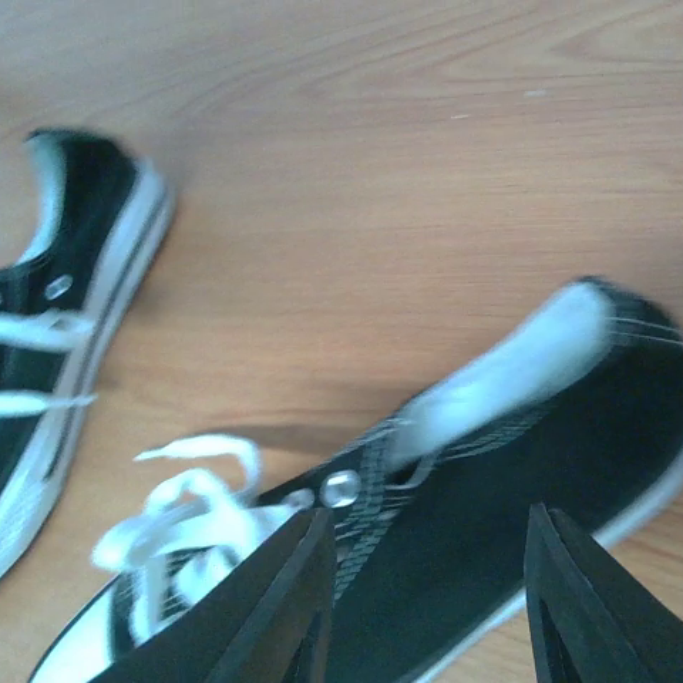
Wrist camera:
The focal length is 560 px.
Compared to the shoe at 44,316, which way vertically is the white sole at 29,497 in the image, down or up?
down
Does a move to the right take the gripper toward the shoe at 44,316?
no
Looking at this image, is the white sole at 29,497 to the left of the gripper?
yes
